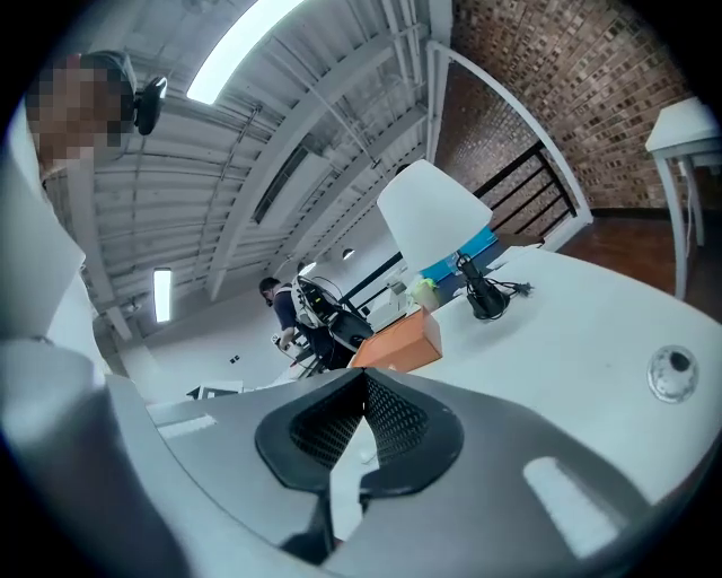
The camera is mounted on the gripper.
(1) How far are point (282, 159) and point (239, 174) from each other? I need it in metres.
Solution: 0.66 m.
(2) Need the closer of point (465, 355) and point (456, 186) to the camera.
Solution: Point (456, 186).
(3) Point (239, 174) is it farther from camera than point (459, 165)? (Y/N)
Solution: N.
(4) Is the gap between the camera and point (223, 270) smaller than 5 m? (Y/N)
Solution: Y.
